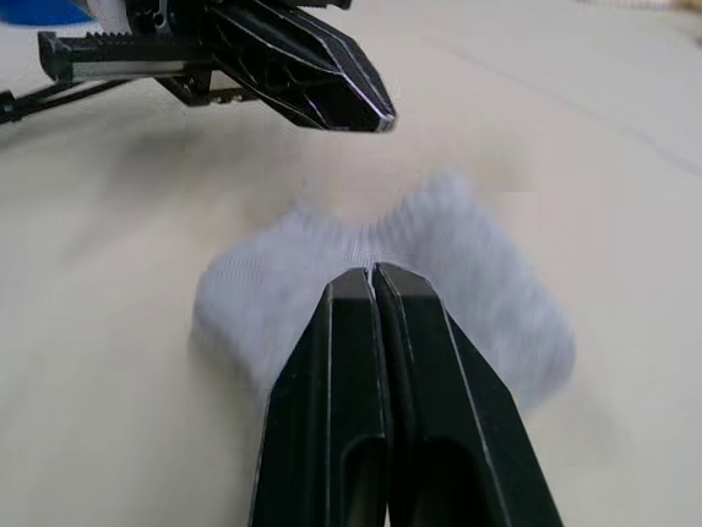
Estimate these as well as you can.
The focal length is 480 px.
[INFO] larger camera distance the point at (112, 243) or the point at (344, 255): the point at (112, 243)
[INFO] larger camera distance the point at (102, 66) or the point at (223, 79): the point at (223, 79)
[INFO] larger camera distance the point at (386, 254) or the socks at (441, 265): the point at (386, 254)
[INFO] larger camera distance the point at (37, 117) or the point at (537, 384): the point at (37, 117)
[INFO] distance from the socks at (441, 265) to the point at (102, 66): 12.1 cm
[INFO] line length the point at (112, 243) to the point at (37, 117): 14.3 cm
